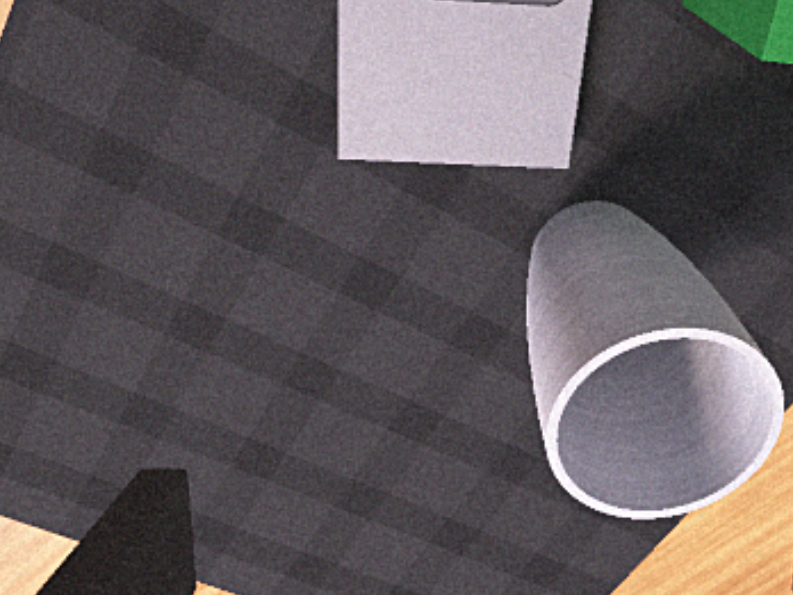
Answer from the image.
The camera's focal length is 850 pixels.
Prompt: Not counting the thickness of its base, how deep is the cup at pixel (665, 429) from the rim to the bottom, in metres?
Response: approx. 0.098 m

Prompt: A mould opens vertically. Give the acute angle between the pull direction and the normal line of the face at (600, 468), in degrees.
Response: approx. 89 deg

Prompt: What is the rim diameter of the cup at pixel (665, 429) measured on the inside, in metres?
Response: approx. 0.060 m

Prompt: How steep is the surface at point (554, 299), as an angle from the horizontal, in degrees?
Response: approx. 86 deg

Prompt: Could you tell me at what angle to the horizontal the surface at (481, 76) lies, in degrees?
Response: approx. 0 deg

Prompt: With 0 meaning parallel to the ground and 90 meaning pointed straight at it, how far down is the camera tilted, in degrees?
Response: approx. 60 deg

